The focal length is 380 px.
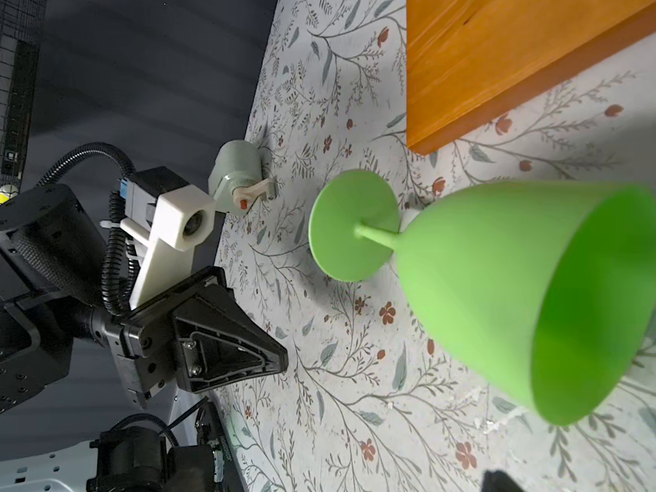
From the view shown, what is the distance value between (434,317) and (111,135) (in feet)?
2.06

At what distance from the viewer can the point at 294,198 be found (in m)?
0.46

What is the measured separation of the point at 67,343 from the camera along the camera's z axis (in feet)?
1.04

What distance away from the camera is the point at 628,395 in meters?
0.15

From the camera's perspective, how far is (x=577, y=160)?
0.19 meters

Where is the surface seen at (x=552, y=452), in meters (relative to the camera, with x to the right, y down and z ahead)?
(0.106, 0.092, 0.169)

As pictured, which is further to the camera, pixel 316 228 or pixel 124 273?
pixel 124 273

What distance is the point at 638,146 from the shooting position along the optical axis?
166mm

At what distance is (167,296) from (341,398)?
156 millimetres

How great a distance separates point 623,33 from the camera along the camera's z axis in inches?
6.68

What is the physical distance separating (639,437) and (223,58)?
0.70 meters

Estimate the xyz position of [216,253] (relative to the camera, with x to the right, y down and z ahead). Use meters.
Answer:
(-0.211, 0.017, 0.731)

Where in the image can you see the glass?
(523, 291)

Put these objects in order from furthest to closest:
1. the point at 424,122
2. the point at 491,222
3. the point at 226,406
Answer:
1. the point at 226,406
2. the point at 424,122
3. the point at 491,222

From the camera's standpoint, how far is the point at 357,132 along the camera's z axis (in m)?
0.36

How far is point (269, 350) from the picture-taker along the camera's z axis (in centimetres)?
25.4

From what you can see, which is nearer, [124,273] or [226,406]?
[124,273]

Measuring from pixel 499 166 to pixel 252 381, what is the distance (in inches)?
14.72
